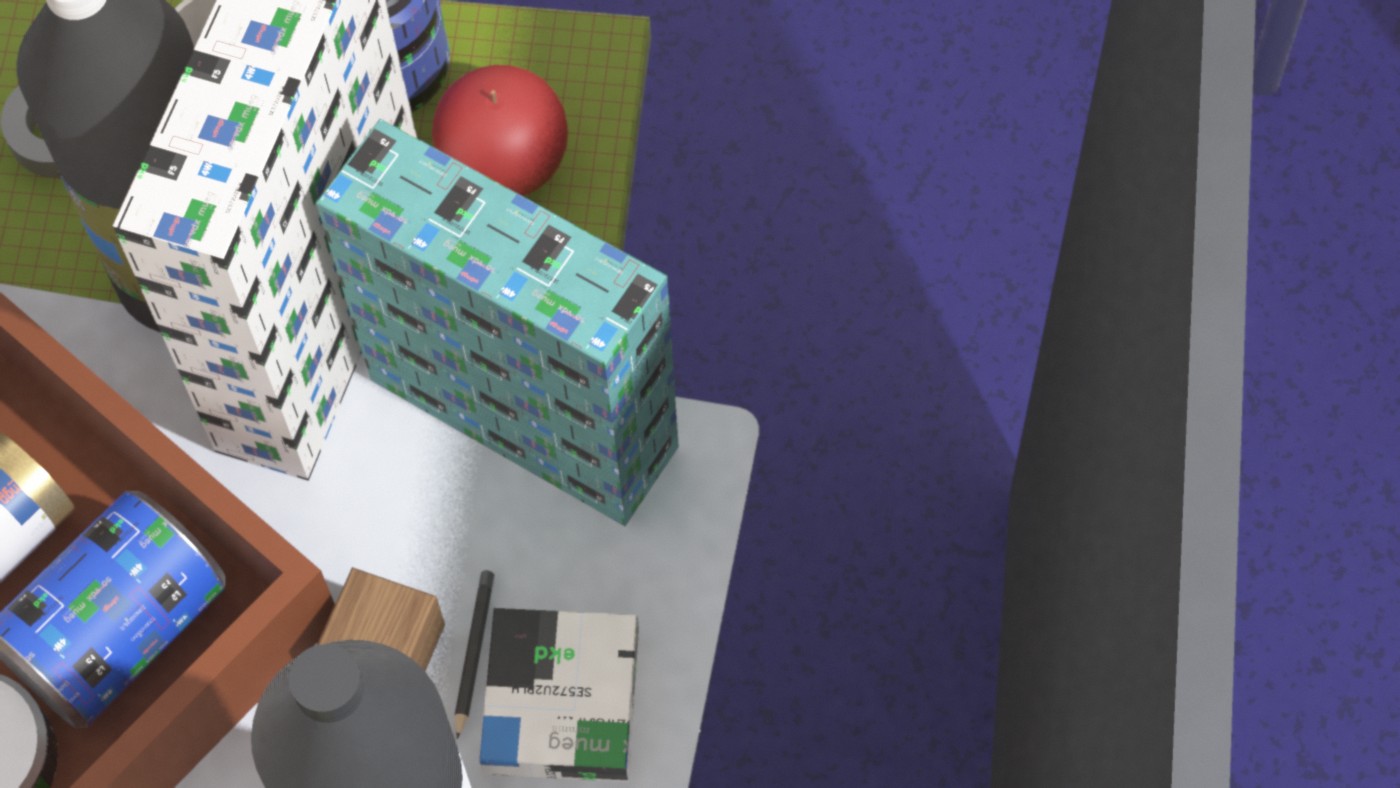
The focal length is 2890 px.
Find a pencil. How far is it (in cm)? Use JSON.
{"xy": [473, 649], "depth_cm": 154.9}
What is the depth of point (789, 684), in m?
2.299
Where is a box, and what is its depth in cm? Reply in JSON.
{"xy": [560, 695], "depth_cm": 151.8}
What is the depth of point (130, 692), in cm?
154.8
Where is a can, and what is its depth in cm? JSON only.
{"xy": [107, 607], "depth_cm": 149.3}
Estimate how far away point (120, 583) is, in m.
1.496
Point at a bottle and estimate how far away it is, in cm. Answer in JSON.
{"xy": [354, 723], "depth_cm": 124.4}
